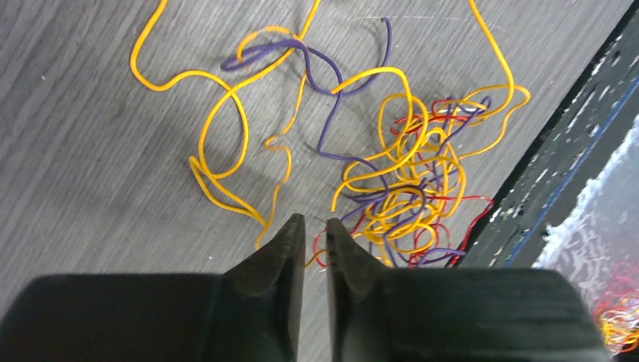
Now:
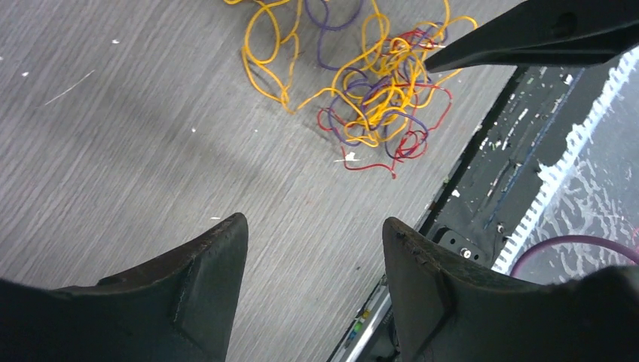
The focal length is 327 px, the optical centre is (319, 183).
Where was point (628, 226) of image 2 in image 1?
[610, 264]
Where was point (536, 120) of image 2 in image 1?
[553, 179]
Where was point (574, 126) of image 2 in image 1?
[589, 181]
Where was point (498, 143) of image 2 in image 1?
[510, 211]
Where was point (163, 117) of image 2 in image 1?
[52, 269]
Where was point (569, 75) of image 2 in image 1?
[596, 126]
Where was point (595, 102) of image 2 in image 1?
[614, 152]
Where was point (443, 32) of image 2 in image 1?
[472, 91]
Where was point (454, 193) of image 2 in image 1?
hidden
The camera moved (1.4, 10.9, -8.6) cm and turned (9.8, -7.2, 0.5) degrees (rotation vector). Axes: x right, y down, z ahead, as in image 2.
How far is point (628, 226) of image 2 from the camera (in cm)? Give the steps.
In image 1: (610, 264)
Lens distortion: small
Without the rotation = (610, 264) rotated by (-9.8, 7.2, -0.5) degrees = (718, 340)
Parallax in y = 340 - 226 = 114 px
Pixels from centre = 340 - 183 = 157 px
Depth = (focal length · move down - pixels from centre · move ahead) / parallax = (327 · 10.9 - 157 · (-8.6)) / 114 = (3564.3 - (-1350.2)) / 114 = 4914.5 / 114 = 43.1 cm
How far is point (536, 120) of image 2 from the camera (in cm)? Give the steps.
In image 1: (553, 179)
Lens distortion: small
Without the rotation = (553, 179) rotated by (-9.8, 7.2, -0.5) degrees = (626, 236)
Parallax in y = 236 - 120 = 116 px
Pixels from centre = 236 - 183 = 53 px
Depth = (focal length · move down - pixels from centre · move ahead) / parallax = (327 · 10.9 - 53 · (-8.6)) / 116 = (3564.3 - (-455.8)) / 116 = 4020.1 / 116 = 34.7 cm
